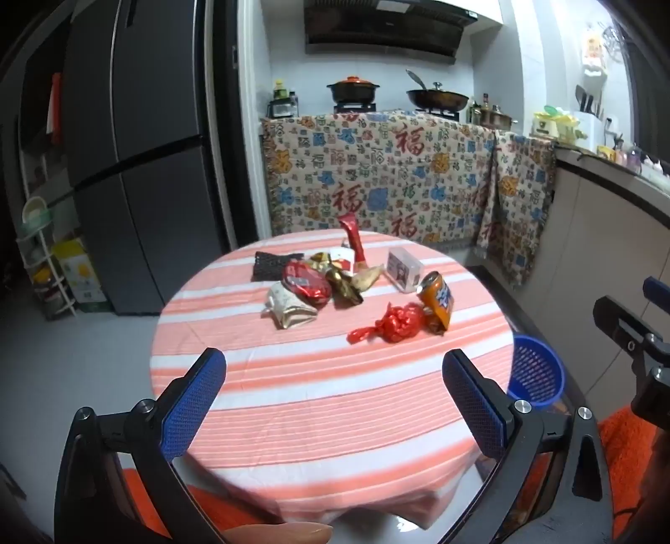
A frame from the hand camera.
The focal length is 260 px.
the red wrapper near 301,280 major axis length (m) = 0.097
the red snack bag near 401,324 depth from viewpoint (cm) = 38.2
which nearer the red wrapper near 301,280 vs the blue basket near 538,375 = red wrapper
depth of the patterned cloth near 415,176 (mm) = 941
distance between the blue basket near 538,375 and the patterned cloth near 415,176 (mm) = 860
